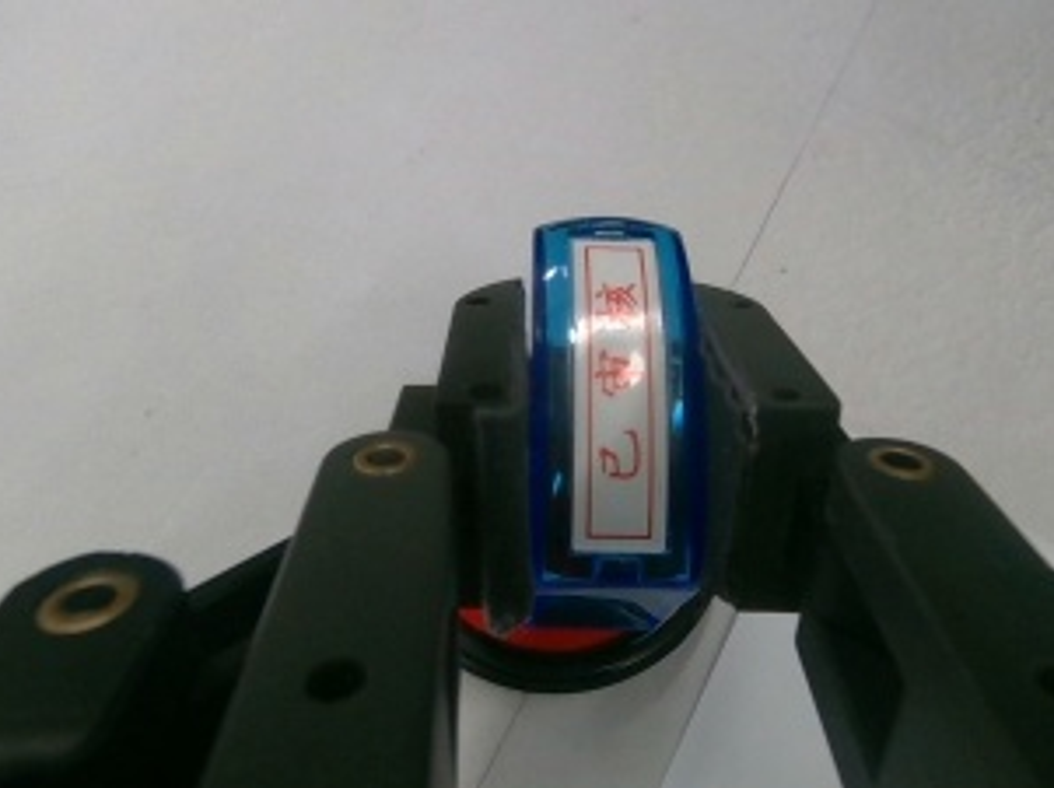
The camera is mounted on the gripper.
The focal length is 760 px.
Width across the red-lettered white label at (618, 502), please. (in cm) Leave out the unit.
1.1
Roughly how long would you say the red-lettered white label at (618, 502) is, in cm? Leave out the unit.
4.2
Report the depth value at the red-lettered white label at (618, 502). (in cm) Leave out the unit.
9.8
